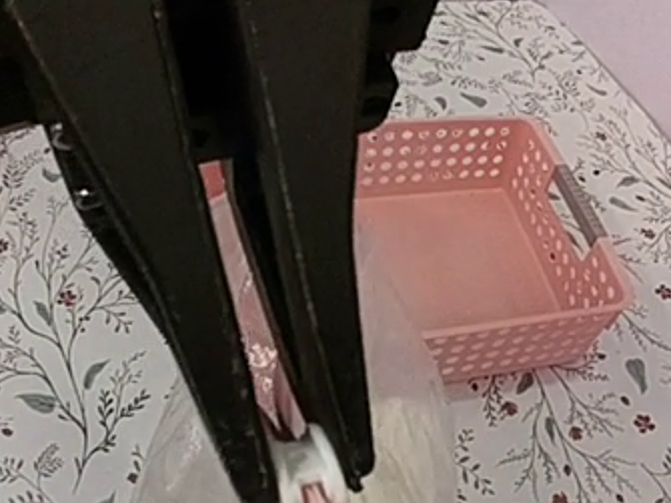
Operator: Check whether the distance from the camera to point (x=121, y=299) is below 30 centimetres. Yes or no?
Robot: no
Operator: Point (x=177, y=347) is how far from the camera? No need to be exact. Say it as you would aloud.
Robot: nine centimetres
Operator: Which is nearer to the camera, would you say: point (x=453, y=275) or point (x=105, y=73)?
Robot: point (x=105, y=73)
